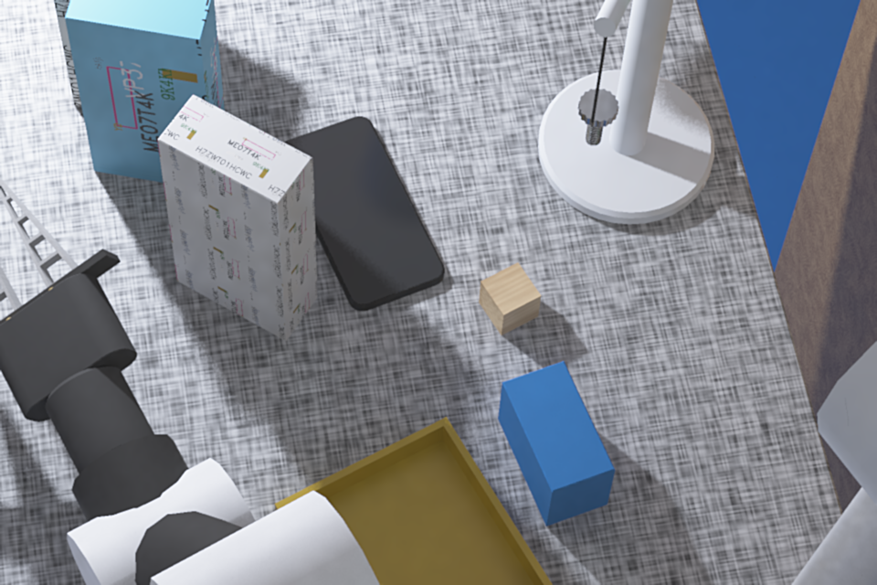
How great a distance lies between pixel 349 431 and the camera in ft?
5.058

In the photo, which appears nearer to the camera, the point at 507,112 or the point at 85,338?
the point at 85,338

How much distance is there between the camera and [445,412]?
155.1cm

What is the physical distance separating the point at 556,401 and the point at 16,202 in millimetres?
369

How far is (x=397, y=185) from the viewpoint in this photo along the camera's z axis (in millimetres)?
1626

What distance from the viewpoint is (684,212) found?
5.352 ft

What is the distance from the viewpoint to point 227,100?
1.666 metres

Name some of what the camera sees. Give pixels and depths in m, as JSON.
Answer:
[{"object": "bolt", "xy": [601, 115], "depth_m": 1.374}, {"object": "block", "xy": [555, 443], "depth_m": 1.480}]

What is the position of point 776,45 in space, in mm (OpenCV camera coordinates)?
(404, -296, 2783)

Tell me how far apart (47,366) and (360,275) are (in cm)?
24.8

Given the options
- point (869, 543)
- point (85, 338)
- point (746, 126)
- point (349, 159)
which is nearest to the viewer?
point (869, 543)

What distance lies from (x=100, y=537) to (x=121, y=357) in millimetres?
127

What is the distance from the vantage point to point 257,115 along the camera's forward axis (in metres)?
1.660

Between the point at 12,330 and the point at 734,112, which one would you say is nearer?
the point at 12,330

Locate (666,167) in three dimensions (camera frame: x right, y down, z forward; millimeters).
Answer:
(160, -88, 1632)

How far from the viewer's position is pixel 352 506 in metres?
1.512

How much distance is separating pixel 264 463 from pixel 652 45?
14.73 inches

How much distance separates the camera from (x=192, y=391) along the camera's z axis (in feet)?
5.094
